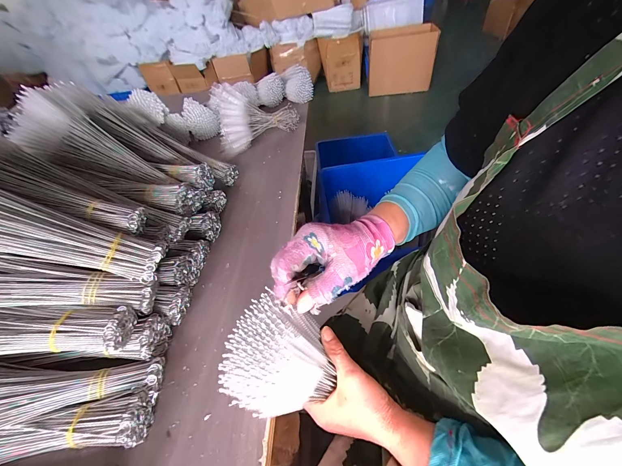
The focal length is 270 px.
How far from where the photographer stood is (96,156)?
0.446 m

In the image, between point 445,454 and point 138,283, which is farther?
point 138,283

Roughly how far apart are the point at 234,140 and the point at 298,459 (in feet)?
2.019

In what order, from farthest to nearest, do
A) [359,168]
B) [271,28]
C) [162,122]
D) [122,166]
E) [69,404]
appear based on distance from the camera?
[271,28] > [359,168] > [162,122] > [122,166] > [69,404]

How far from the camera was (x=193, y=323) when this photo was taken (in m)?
0.367

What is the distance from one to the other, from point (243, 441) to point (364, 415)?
12.4 cm

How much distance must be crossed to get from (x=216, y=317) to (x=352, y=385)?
20.0 centimetres

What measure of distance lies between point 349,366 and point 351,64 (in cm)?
255.6

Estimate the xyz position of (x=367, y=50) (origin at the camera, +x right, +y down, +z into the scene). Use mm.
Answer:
(475, -1538, 2273)

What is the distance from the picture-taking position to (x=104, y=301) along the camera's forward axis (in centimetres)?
30.8

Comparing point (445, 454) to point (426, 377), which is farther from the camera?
point (426, 377)

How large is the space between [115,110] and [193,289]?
1.412ft

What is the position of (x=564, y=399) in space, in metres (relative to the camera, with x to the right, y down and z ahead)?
(0.145, 0.095, 0.154)

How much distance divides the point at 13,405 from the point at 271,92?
2.809 ft

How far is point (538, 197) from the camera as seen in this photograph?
0.605ft

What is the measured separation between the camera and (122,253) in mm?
310

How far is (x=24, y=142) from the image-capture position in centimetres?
42.2

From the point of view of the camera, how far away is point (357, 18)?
206.6 centimetres

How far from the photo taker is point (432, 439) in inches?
9.74

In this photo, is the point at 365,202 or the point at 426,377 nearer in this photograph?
the point at 426,377

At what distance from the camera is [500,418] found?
178mm

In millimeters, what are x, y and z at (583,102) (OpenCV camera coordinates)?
(156, -75, 155)

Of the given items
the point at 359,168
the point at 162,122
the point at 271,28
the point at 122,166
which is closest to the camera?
the point at 122,166
